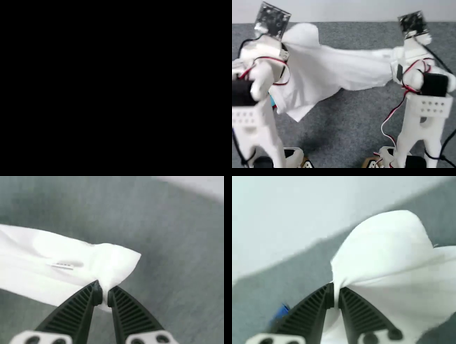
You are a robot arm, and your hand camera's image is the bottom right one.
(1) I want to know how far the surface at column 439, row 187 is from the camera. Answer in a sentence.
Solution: The surface at column 439, row 187 sits 44.6 cm from the camera.
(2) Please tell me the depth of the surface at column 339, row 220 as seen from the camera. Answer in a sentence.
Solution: Along the camera's viewing axis, the surface at column 339, row 220 is 49.9 cm out.
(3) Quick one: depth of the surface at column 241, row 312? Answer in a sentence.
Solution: The surface at column 241, row 312 appears at a camera distance of 49.6 cm.
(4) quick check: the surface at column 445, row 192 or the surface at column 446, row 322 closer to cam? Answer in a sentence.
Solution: Looking at the surface at column 445, row 192 and the surface at column 446, row 322, the camera sits closer to the surface at column 446, row 322.
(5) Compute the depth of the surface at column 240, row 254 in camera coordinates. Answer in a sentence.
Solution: From where the picture was taken, the surface at column 240, row 254 is about 49.4 cm away.
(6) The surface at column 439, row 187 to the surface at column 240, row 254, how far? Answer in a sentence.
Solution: Taking depth into account, the surface at column 439, row 187 and the surface at column 240, row 254 are 62.3 cm apart.
